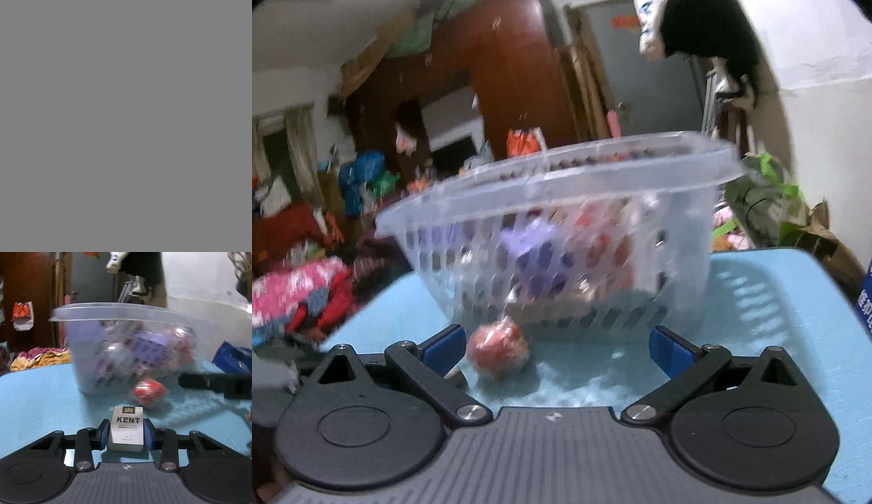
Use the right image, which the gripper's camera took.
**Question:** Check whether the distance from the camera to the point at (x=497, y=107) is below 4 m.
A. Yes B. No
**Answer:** A. Yes

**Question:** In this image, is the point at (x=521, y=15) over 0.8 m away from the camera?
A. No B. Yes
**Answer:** B. Yes

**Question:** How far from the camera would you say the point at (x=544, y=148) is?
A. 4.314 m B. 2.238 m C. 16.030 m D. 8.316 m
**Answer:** B. 2.238 m

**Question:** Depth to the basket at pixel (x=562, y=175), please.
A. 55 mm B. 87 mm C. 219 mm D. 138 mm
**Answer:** D. 138 mm

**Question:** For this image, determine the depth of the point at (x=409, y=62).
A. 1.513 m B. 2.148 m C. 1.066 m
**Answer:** B. 2.148 m

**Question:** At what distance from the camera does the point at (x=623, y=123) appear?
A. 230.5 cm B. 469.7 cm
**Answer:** A. 230.5 cm

